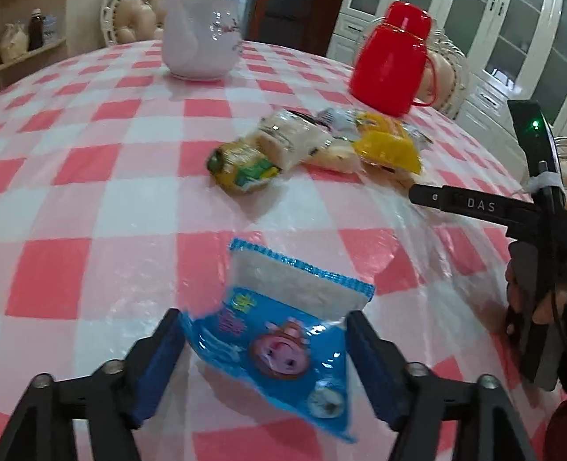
Prompt: Of the two, the surface at x=89, y=225 and the surface at x=182, y=145, which is closest to the camera? Answer in a sentence.
Response: That would be the surface at x=89, y=225.

Prompt: Depth-wise, the surface at x=284, y=380 or the surface at x=103, y=84: which comes first? Answer in a sentence.
Response: The closer one is the surface at x=284, y=380.

Prompt: What's the depth of the surface at x=237, y=203 in this frame? (Unit: inches) Tell me briefly.
Response: Depth: 7.4 inches.

